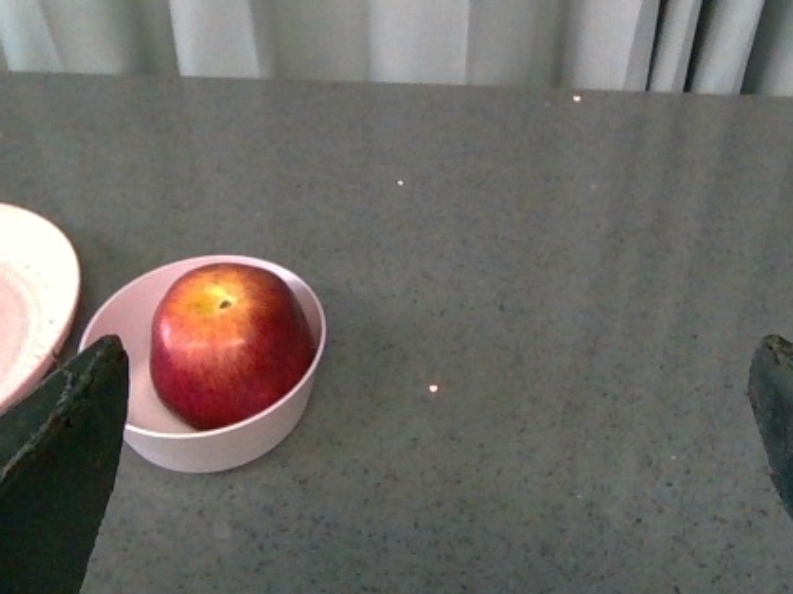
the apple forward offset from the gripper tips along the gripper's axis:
19 cm
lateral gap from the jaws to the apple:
7 cm to the left
